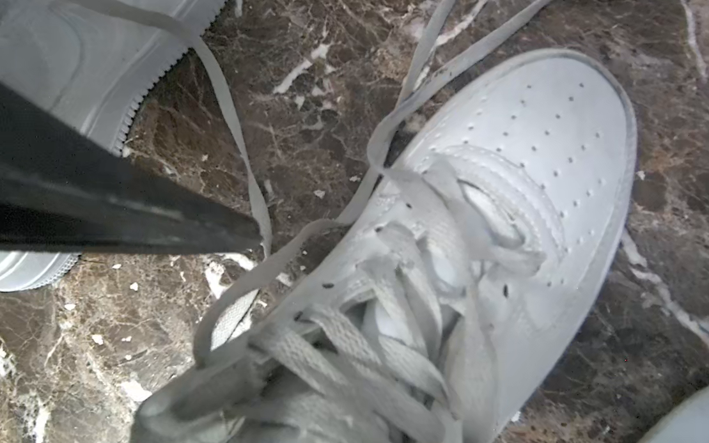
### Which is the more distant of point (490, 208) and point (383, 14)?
point (383, 14)

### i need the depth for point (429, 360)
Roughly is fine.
around 116mm

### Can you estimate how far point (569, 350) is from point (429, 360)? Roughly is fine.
around 115mm

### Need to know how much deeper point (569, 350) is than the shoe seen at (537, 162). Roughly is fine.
around 42mm

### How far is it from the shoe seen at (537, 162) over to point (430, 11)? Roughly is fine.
around 124mm

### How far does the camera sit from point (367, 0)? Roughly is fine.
around 249mm

